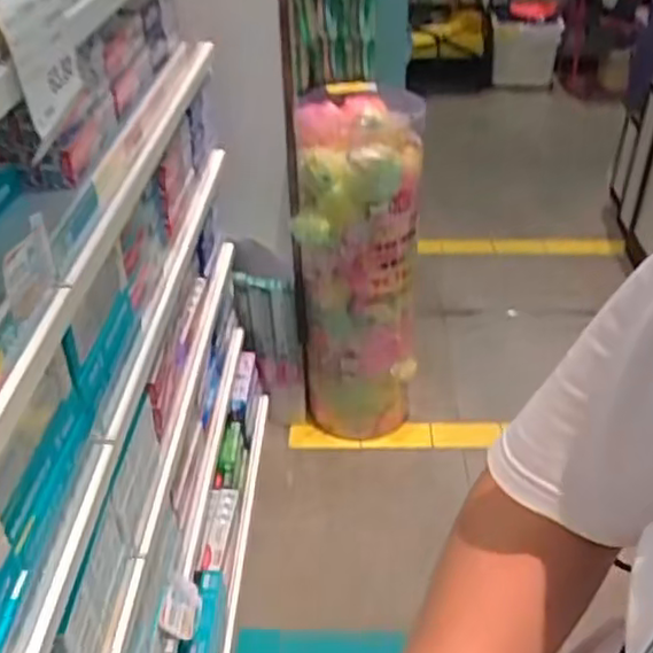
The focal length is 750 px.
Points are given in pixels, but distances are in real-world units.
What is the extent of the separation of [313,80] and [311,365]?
707 millimetres

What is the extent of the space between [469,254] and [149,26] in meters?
1.80

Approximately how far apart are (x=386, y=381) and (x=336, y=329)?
19.3 centimetres

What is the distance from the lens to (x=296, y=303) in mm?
1945

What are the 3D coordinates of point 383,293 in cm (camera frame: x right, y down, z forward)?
(14.2, -8.2, 184.5)

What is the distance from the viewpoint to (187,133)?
1.38 meters

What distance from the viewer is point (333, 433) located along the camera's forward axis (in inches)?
81.51

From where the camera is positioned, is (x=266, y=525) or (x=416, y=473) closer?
(x=266, y=525)

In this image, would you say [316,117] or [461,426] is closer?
[316,117]

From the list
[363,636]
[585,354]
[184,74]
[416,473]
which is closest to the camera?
[585,354]

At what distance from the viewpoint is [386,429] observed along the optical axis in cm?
211.3

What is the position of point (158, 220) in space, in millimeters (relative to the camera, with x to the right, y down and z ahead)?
(-271, -170, 1223)

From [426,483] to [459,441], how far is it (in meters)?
0.26

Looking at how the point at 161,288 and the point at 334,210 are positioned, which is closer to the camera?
the point at 161,288

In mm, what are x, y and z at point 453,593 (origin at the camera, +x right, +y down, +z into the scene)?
(73, 154, 425)

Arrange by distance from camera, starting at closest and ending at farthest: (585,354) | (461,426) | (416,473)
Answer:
(585,354) < (416,473) < (461,426)

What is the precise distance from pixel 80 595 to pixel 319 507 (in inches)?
38.03

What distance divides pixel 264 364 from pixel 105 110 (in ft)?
3.17

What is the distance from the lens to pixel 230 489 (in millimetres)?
1627

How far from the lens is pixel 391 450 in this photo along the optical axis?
2.07m

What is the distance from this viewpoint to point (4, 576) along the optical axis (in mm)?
674

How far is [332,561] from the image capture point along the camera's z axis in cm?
177.5

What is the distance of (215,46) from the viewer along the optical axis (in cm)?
159.7
